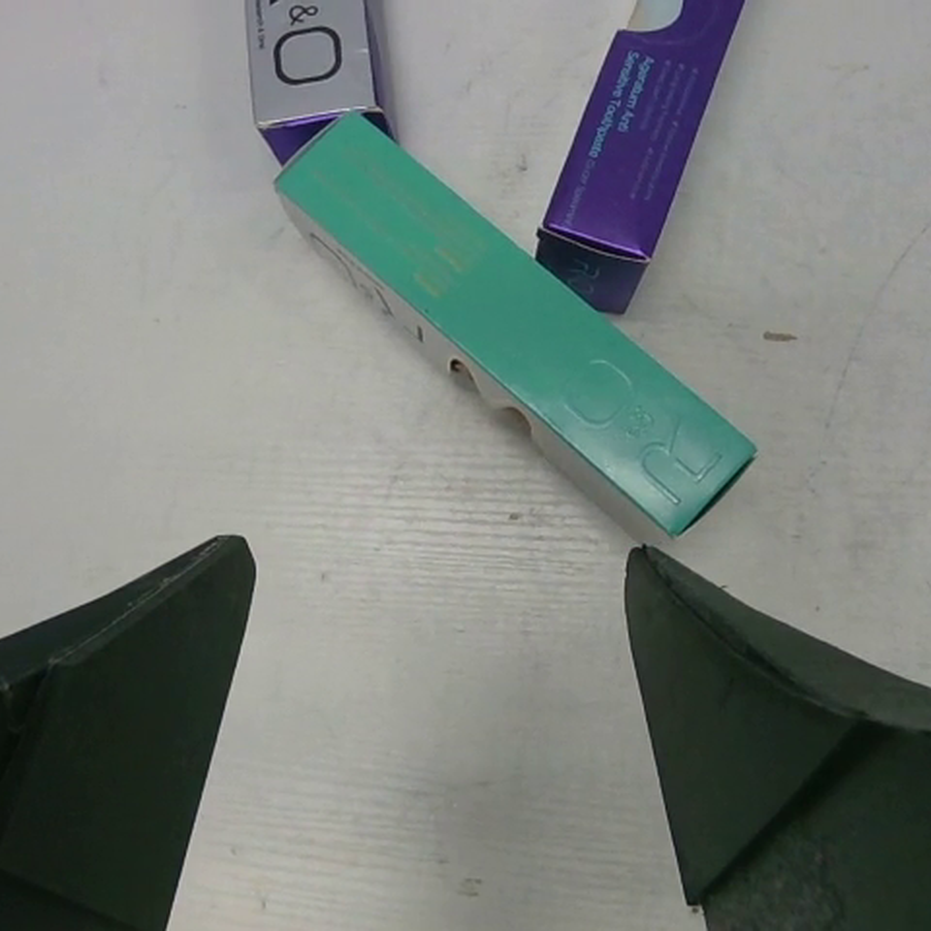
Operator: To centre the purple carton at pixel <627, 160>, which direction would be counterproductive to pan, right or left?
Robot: Left.
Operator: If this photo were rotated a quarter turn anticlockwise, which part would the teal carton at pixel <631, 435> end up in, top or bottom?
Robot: Top.
